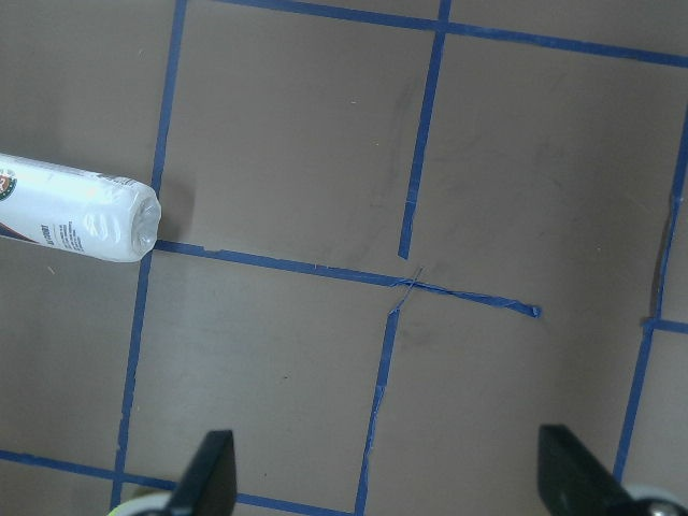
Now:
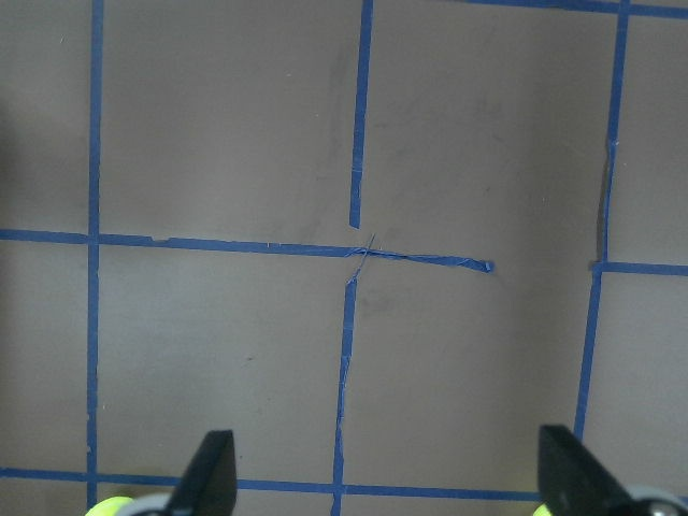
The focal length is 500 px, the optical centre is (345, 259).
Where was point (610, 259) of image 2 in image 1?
[663, 317]
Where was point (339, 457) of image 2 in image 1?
[363, 487]
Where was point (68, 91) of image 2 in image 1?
[140, 101]
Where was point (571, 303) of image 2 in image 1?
[618, 358]
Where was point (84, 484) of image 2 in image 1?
[110, 482]
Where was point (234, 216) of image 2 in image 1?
[286, 235]
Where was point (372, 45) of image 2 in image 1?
[439, 80]
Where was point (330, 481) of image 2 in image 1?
[352, 510]
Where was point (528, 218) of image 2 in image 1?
[581, 266]
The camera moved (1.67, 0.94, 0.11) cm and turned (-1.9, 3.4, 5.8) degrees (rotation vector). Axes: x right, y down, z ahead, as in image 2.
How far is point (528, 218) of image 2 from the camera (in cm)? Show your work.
In image 1: (581, 266)
Lens distortion: small
Corrected for the turn = (581, 266) rotated by (1.9, -3.4, -5.8) degrees = (545, 228)
Disparity in x = 545 - 528 = 17 px
Pixels from centre = 545 - 345 = 200 px
Depth = (focal length * move right - pixels from centre * move ahead) / disparity = (500 * 1.67 - 200 * 0.11) / 17 = (835 - 22) / 17 = 813 / 17 = 47.8 cm
